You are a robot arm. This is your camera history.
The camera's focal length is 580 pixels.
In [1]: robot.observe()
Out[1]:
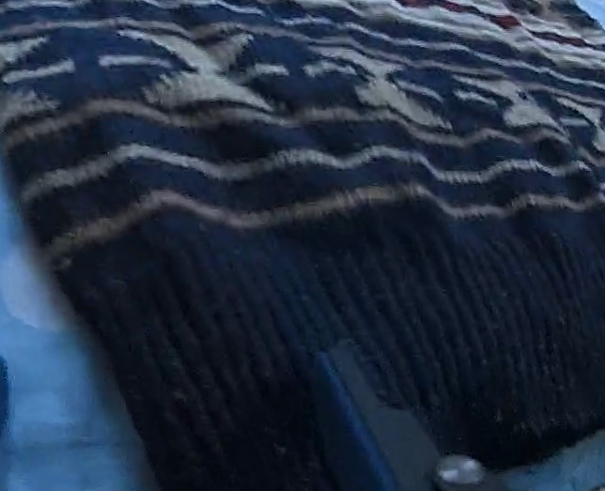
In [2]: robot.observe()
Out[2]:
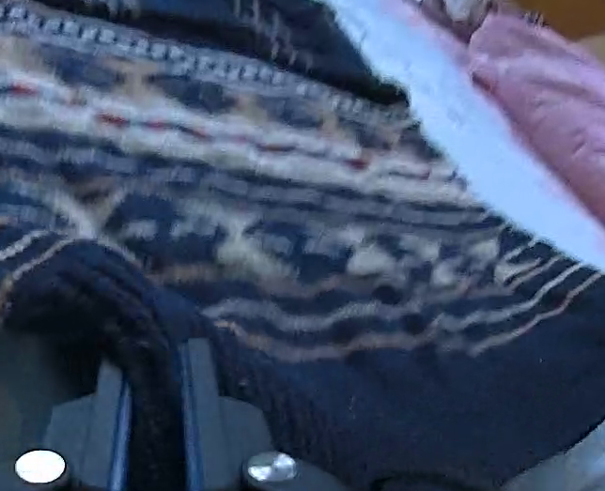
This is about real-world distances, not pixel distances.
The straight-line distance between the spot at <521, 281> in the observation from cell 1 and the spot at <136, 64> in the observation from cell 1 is 132 mm.
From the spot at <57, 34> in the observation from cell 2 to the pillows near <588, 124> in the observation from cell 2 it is 834 mm.
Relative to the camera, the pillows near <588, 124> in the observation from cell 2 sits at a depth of 849 mm.
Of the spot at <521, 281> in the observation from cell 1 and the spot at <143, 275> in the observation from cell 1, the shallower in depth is the spot at <143, 275> in the observation from cell 1.
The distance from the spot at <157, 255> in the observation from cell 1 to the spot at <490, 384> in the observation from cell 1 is 93 mm.
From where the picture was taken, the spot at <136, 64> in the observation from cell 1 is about 156 mm away.
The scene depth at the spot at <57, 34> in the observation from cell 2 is 289 mm.
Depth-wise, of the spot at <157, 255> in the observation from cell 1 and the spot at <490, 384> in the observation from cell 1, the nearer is the spot at <157, 255> in the observation from cell 1.
